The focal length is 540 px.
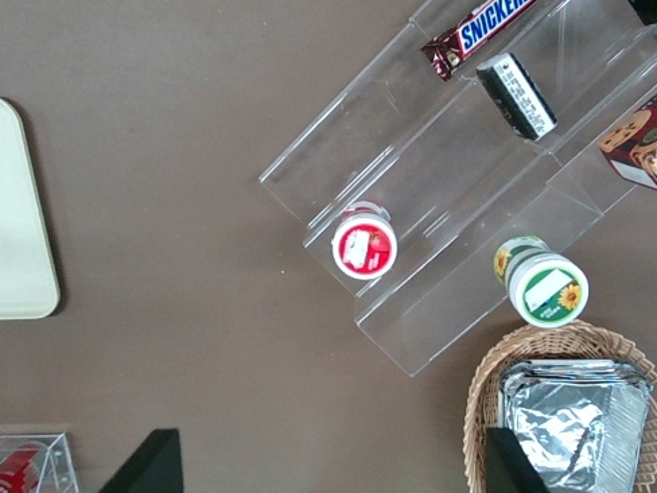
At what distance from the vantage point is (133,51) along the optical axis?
0.57 meters

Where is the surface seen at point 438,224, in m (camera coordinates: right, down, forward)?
(0.123, -0.025, 0.593)

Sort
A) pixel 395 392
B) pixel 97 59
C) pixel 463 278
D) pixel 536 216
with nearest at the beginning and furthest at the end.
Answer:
1. pixel 536 216
2. pixel 463 278
3. pixel 97 59
4. pixel 395 392

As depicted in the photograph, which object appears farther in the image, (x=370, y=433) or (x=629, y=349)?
(x=370, y=433)

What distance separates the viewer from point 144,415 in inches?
27.38

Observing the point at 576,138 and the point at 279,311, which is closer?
the point at 576,138

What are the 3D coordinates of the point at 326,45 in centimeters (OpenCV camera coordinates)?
(-0.2, -20.8, 55.5)

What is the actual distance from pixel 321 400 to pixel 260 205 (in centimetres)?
25.6

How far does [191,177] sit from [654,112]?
0.46 metres

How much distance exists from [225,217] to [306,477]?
0.36 metres

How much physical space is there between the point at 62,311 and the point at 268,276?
0.25m

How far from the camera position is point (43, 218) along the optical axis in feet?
2.05

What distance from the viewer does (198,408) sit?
68.5 cm

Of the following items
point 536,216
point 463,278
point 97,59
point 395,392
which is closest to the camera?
point 536,216

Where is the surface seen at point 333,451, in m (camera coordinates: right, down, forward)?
(0.006, 0.264, 0.688)

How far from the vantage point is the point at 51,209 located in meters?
0.63

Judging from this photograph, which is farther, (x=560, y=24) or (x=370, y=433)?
(x=370, y=433)

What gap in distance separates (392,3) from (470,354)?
407mm

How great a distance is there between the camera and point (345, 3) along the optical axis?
1.783 feet

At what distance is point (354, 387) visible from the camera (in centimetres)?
66.0

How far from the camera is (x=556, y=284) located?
0.37 m

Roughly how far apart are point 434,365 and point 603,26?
1.368 ft

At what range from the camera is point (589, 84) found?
0.54 metres
